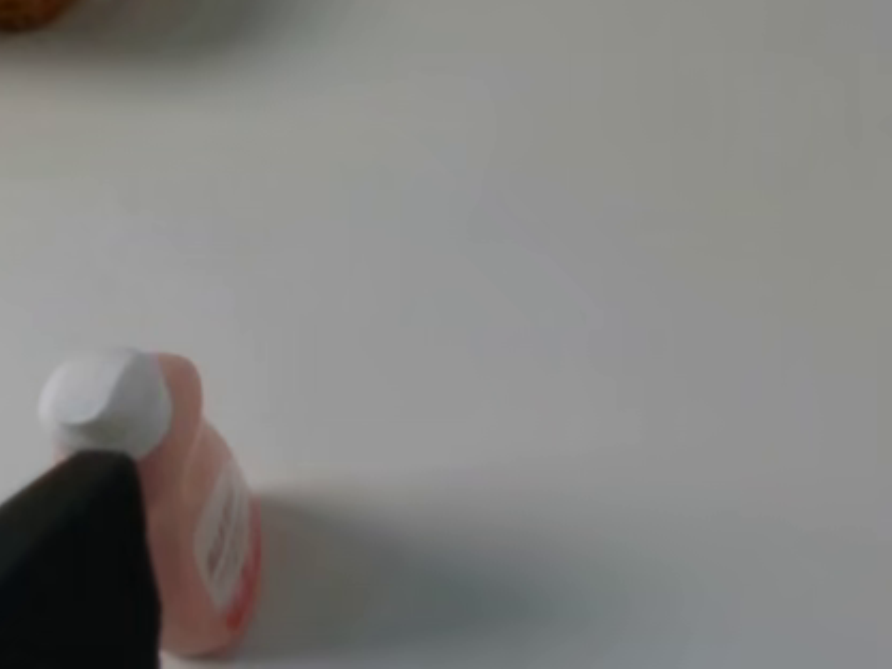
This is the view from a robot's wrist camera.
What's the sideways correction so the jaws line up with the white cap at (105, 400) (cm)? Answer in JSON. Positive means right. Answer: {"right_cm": -11.0}
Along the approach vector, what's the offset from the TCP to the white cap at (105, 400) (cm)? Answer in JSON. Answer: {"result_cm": 15.4}
